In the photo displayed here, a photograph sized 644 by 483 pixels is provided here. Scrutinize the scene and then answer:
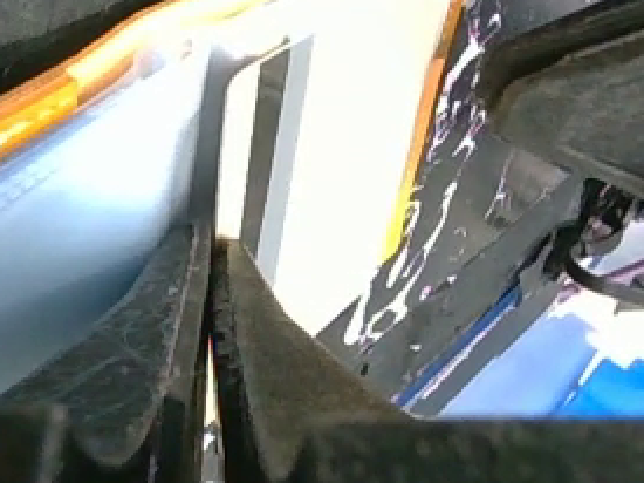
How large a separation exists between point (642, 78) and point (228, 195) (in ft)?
0.254

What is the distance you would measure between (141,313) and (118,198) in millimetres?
20

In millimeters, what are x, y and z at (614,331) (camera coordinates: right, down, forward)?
(283, 85, 947)

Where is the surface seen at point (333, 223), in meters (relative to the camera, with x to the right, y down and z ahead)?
(0.002, -0.004, 0.185)

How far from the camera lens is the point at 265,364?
0.091 meters

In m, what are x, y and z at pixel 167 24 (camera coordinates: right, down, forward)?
(-0.020, -0.028, 0.115)

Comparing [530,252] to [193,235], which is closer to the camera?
[193,235]

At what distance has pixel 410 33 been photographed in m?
0.168

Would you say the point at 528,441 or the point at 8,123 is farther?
the point at 8,123

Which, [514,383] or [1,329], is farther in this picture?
[514,383]

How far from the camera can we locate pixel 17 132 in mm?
100

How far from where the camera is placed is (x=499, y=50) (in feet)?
0.611

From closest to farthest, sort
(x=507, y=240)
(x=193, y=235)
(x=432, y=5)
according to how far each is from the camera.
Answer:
1. (x=193, y=235)
2. (x=432, y=5)
3. (x=507, y=240)

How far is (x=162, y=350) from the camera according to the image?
0.094 metres

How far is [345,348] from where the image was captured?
0.277m

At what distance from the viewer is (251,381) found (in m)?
0.087

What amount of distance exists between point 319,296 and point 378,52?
0.059m

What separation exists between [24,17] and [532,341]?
1.638 ft

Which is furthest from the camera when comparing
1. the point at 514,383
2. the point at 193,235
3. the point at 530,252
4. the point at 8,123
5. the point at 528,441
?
the point at 514,383

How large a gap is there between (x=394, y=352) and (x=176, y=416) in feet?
0.825

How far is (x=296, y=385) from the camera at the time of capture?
0.087 meters

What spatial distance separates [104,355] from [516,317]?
1.312ft

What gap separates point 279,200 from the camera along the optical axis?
15.8 cm
